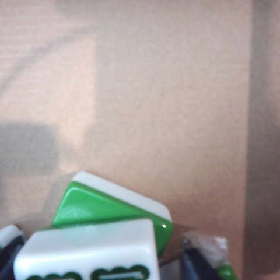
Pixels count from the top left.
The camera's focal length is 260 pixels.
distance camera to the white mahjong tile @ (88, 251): 0.077 m
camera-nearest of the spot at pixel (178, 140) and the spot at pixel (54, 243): the spot at pixel (54, 243)
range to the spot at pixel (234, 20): 0.110 m
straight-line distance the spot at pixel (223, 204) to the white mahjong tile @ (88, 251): 0.069 m
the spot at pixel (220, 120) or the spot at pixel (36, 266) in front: the spot at pixel (36, 266)
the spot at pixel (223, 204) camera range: 0.121 m
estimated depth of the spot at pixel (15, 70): 0.112 m
